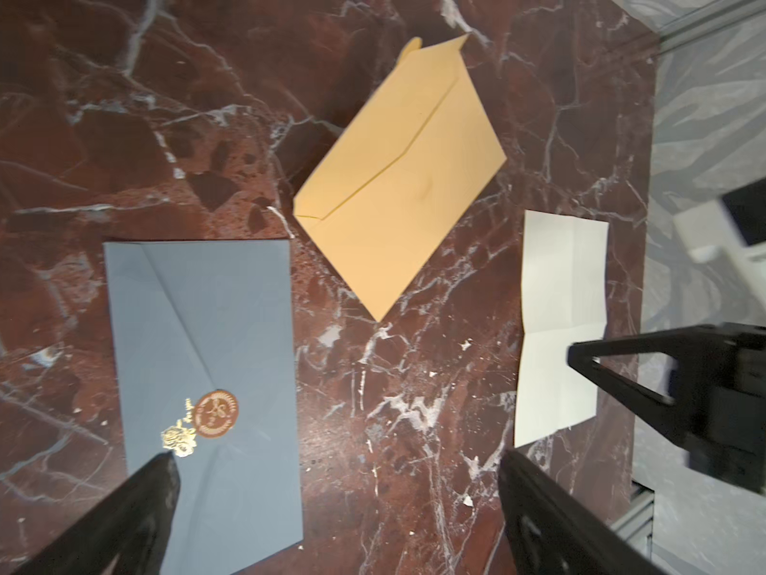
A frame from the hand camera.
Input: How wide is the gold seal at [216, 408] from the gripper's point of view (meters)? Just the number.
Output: 0.028
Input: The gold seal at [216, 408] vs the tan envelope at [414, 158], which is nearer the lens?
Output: gold seal
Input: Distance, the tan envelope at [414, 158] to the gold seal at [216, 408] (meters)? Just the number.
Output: 0.246
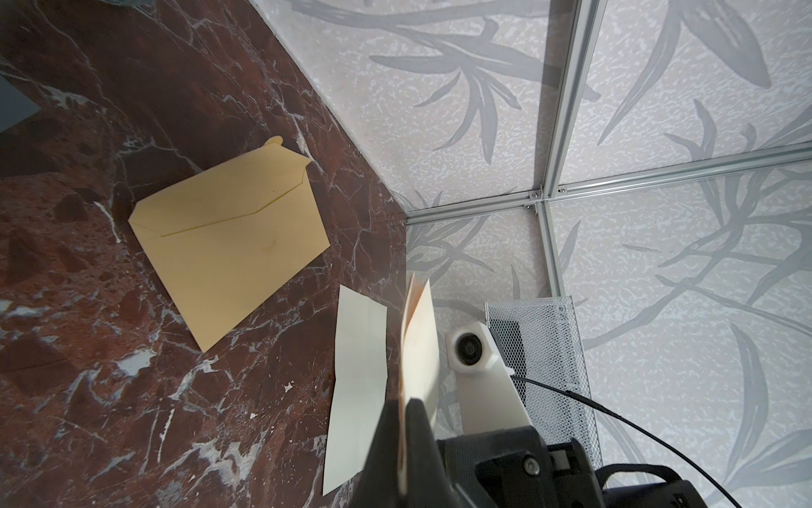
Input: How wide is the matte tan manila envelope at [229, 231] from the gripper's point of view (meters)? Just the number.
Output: 0.136
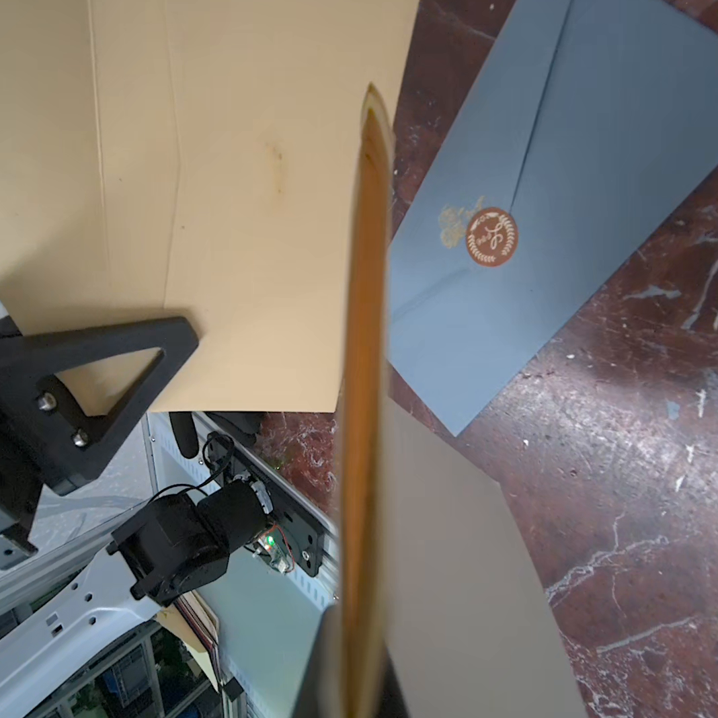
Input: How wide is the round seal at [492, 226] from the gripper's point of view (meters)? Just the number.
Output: 0.028
